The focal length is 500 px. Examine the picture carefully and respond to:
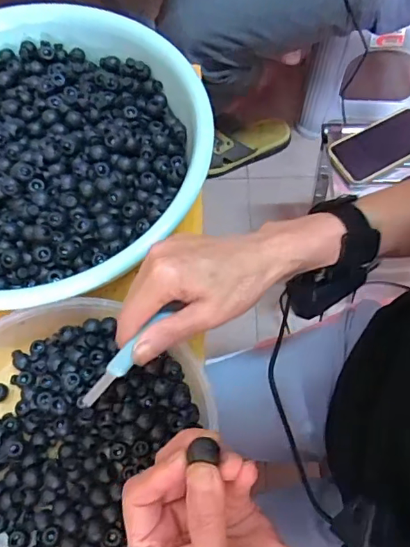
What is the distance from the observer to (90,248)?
430 mm

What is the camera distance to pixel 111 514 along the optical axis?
0.380 meters

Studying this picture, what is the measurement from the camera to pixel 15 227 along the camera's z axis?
43.3cm

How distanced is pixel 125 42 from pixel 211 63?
307 mm

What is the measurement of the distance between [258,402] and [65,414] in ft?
0.613

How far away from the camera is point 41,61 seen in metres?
0.512

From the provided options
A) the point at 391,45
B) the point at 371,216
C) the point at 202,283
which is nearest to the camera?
the point at 202,283

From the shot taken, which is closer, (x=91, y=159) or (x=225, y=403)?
(x=91, y=159)

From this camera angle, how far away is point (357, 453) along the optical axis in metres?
0.381

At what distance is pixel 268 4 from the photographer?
78.9 cm

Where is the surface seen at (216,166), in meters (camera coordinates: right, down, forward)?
(0.034, -0.230, 1.115)

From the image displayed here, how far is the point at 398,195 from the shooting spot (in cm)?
37.1

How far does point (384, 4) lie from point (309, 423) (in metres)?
0.711

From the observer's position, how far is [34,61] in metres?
0.512

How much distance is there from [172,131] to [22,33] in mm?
180

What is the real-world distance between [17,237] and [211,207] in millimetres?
677

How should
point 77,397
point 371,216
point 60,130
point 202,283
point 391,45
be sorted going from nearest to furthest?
point 202,283, point 371,216, point 77,397, point 60,130, point 391,45

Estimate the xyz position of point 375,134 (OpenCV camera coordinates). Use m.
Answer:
(0.272, -0.215, 0.763)

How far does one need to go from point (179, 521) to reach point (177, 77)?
37.6cm

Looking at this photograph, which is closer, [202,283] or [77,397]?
[202,283]

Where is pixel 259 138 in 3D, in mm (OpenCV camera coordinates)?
(131, -299, 1128)

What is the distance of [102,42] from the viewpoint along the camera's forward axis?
513 millimetres

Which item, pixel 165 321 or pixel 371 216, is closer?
pixel 165 321
